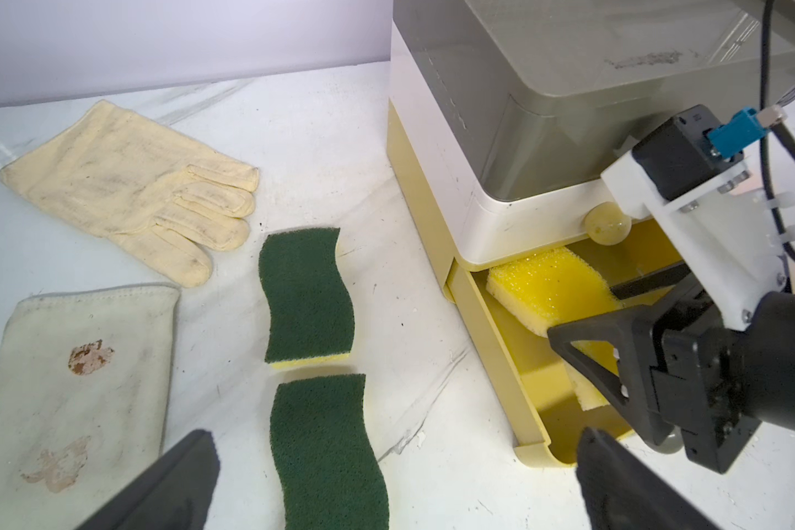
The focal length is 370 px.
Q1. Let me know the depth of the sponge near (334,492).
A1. 24.9 centimetres

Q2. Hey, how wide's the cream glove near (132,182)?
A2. 13.6 centimetres

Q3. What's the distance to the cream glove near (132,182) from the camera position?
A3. 38.1 centimetres

